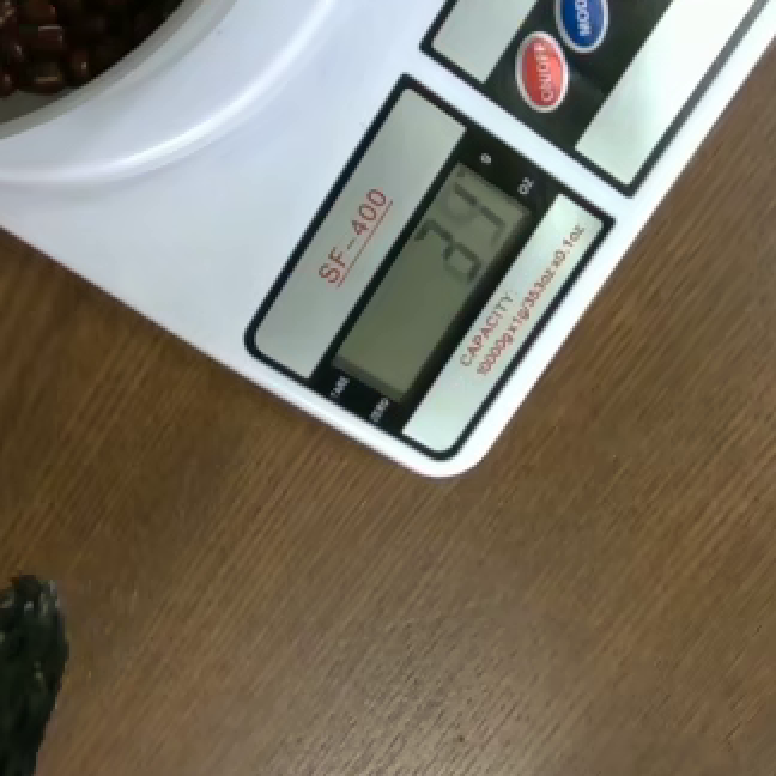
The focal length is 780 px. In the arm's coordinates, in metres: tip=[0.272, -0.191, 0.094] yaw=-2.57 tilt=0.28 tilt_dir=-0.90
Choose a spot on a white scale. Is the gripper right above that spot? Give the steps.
White scale: at (358, 188)
Where the gripper would land: (449, 439)
Gap right in the picture ≈ -0.020 m
Gap up in the picture ≈ 0.057 m
Picture right, in the arm's axes = (cos(yaw), sin(yaw)) = (cos(-2.57), sin(-2.57)) = (-0.841, -0.541)
Picture up, in the arm's axes = (-sin(yaw), cos(yaw)) = (0.541, -0.841)
Move = gap right × picture right + gap up × picture up = -0.020 × (-0.841, -0.541) + 0.057 × (0.541, -0.841) = (0.048, -0.037) m
Goal = tip + move = (0.272, -0.191) + (0.048, -0.037) = (0.320, -0.228) m
Length of the move = √(0.048² + (-0.037)²) = 0.061 m
Lined up (within 0.02 m)? 0.061 ≥ 0.02, so no
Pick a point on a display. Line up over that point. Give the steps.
Display: at (470, 226)
Where the gripper would land: (449, 439)
Gap right in the picture ≈ 0.004 m
Gap up in the picture ≈ 0.049 m
Picture right, in the arm's axes = (cos(yaw), sin(yaw)) = (cos(-2.57), sin(-2.57)) = (-0.841, -0.541)
Picture up, in the arm's axes = (-sin(yaw), cos(yaw)) = (0.541, -0.841)
Move = gap right × picture right + gap up × picture up = 0.004 × (-0.841, -0.541) + 0.049 × (0.541, -0.841) = (0.023, -0.043) m
Goal = tip + move = (0.272, -0.191) + (0.023, -0.043) = (0.295, -0.234) m
Length of the move = √(0.023² + (-0.043)²) = 0.049 m
Lined up to begin with (within 0.02 m)? 0.049 ≥ 0.02, so no
